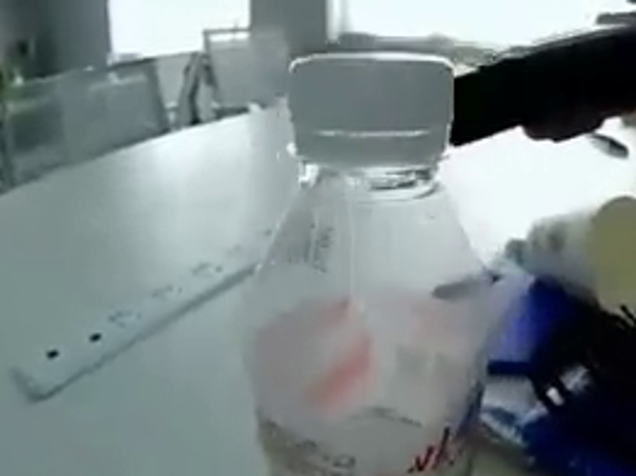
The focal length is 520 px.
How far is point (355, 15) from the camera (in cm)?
252.8
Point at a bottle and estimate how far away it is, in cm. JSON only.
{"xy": [372, 316], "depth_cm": 9.5}
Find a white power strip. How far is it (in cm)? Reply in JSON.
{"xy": [98, 341], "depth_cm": 31.2}
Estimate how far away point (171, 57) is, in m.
3.201
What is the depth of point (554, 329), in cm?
27.0
